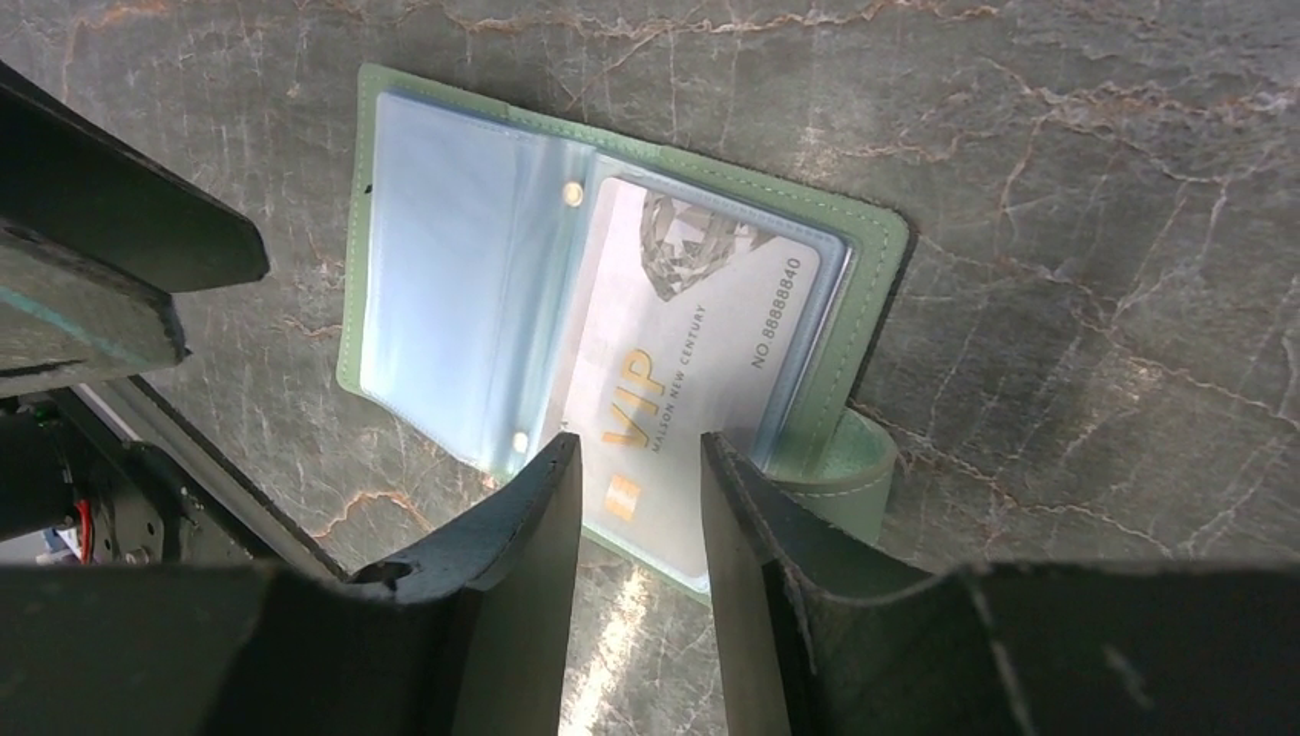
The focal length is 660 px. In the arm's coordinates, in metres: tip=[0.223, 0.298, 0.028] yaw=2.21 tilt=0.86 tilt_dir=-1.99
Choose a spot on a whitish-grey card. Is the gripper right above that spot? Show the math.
Whitish-grey card: pixel (690, 347)
Going straight down, the gripper lands at: (666, 434)
Offset right in the picture ≈ 0.006 m
Offset up in the picture ≈ 0.022 m
Picture right, in the arm's axes = (cos(yaw), sin(yaw)) = (cos(2.21), sin(2.21)) = (-0.597, 0.803)
Picture up, in the arm's axes = (-sin(yaw), cos(yaw)) = (-0.803, -0.597)
Move = offset right * picture right + offset up * picture up = 0.006 * (-0.597, 0.803) + 0.022 * (-0.803, -0.597) = (-0.021, -0.008) m
New position = tip + move = (0.223, 0.298) + (-0.021, -0.008) = (0.202, 0.290) m
Distance to move = sqrt((-0.021)^2 + (-0.008)^2) = 0.022 m
Lined up (within 0.02 m)? 0.022 >= 0.02, so no
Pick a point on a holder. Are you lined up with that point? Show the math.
Holder: pixel (370, 232)
Going straight down, the gripper lands at: (666, 434)
Offset right in the picture ≈ -0.102 m
Offset up in the picture ≈ 0.050 m
Picture right, in the arm's axes = (cos(yaw), sin(yaw)) = (cos(2.21), sin(2.21)) = (-0.597, 0.803)
Picture up, in the arm's axes = (-sin(yaw), cos(yaw)) = (-0.803, -0.597)
Move = offset right * picture right + offset up * picture up = -0.102 * (-0.597, 0.803) + 0.050 * (-0.803, -0.597) = (0.021, -0.112) m
New position = tip + move = (0.223, 0.298) + (0.021, -0.112) = (0.244, 0.186) m
Distance to move = sqrt(0.021^2 + (-0.112)^2) = 0.114 m
Lined up (within 0.02 m)? 0.114 >= 0.02, so no
